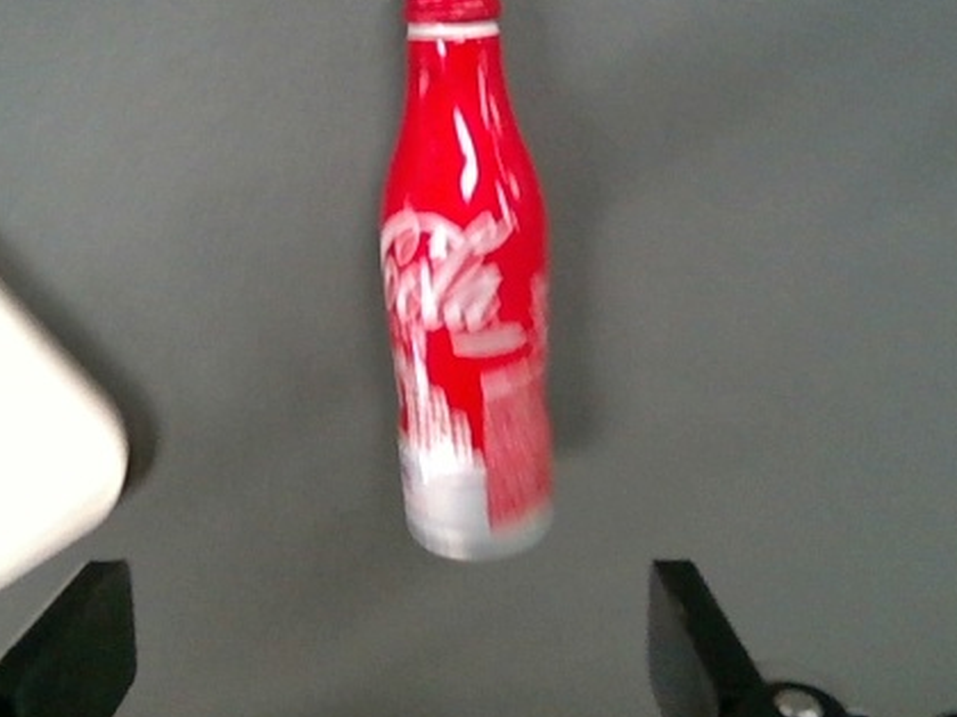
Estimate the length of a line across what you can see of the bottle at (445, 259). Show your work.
Actual span ≈ 5.1 cm
Edge pixels: (381, 261), (548, 257)
Span in pixels = √((548 - 381)² + (261 - 257)²) = 167 px
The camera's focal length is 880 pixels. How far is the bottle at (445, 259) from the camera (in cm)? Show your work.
Distance from the camera = focal length · actual span / span in pixels = 880 · 5.1 / 167 = 26.9 cm
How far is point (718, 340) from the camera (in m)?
0.321
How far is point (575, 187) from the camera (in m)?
0.301
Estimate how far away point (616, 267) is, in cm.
31.1
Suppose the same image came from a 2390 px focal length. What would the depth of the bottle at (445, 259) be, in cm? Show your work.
Distance from the camera = focal length · actual span / span in pixels = 2390 · 5.1 / 167 = 73.0 cm
